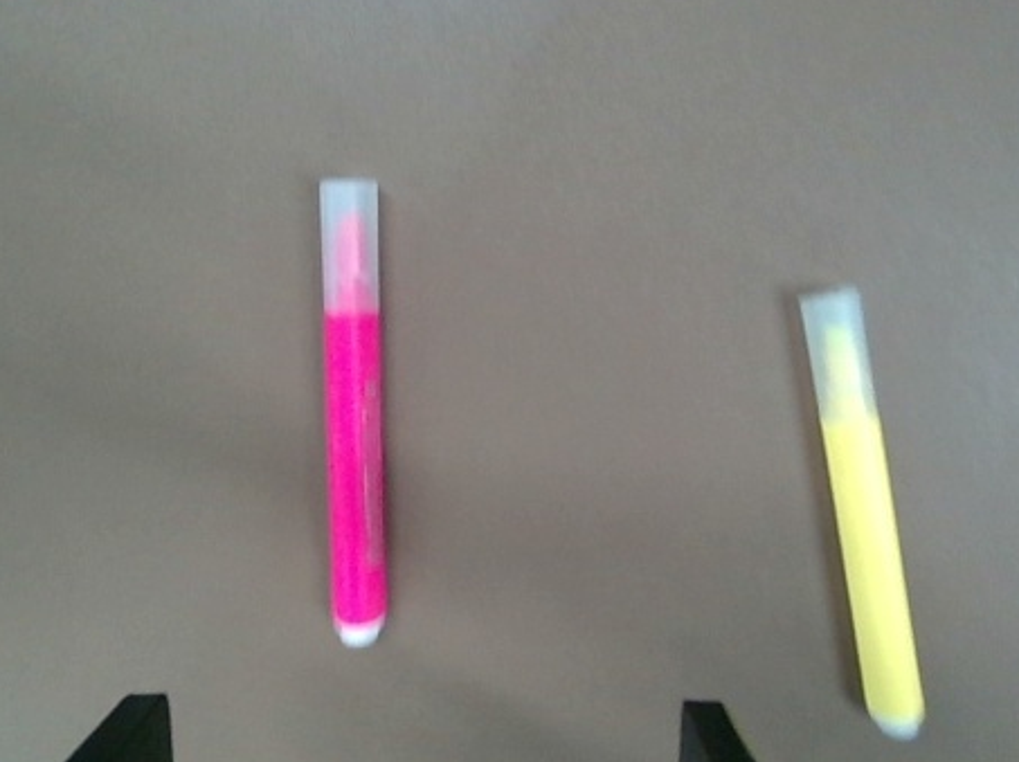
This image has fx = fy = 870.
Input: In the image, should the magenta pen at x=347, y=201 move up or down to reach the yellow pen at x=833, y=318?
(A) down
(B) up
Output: (A)
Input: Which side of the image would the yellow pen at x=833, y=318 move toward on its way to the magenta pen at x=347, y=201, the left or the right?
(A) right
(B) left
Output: (B)
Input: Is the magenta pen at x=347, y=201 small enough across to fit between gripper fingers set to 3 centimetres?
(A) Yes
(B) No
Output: (A)
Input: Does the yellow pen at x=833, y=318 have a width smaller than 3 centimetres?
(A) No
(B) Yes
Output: (B)
